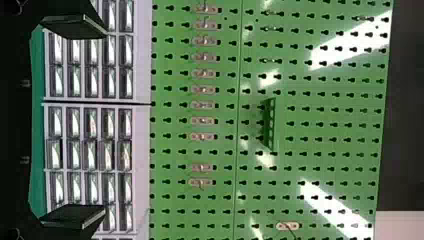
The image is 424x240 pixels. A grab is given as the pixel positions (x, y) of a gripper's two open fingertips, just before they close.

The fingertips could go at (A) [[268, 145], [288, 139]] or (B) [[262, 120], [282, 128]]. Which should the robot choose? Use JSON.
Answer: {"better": "B", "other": "off_balance"}

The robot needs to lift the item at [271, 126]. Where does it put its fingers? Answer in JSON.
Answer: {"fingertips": [[262, 126], [282, 120]]}

